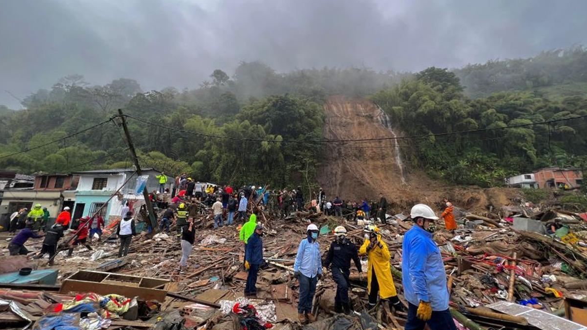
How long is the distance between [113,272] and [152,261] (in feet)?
4.23

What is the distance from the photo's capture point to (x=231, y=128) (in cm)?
2784

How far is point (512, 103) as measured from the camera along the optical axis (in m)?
33.0

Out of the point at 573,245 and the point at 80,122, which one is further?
the point at 80,122

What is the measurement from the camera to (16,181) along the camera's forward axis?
26123mm

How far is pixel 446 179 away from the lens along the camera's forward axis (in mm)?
27417

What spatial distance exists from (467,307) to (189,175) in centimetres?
2700

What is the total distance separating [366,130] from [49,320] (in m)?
36.2

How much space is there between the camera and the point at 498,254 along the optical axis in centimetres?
821

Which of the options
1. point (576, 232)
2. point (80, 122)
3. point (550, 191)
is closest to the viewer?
point (576, 232)

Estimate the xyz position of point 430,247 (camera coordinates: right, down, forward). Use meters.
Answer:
(1.78, 1.08, 3.39)

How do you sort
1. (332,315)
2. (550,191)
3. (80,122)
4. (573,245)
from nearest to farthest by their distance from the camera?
1. (332,315)
2. (573,245)
3. (550,191)
4. (80,122)

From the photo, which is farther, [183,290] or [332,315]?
[183,290]

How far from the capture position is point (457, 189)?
2539 cm

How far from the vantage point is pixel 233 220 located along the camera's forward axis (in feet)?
48.3

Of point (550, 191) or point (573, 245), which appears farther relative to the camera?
point (550, 191)

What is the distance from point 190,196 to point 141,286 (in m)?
12.7

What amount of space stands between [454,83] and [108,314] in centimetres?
4497

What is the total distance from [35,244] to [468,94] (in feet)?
262

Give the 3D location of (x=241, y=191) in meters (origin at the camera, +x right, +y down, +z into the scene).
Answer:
(-3.07, 1.59, 15.44)

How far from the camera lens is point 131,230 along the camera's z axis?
9873 mm

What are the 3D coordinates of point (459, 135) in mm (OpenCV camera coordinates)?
(19608, -3530, 30784)

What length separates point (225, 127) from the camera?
2834 centimetres
